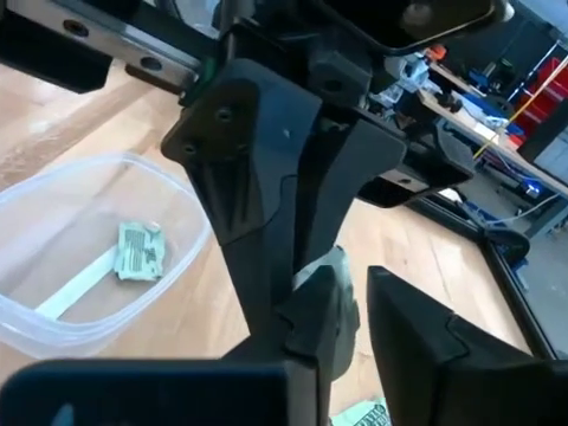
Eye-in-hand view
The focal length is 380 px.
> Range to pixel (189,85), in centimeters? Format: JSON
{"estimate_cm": 12.7}
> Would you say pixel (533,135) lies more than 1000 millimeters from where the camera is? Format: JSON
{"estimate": true}
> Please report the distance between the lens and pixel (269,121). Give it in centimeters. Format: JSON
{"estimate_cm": 11.1}
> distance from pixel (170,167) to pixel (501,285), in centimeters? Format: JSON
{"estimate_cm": 46.2}
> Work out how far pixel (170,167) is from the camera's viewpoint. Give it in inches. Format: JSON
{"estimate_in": 14.8}
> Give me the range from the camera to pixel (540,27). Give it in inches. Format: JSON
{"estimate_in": 154.5}
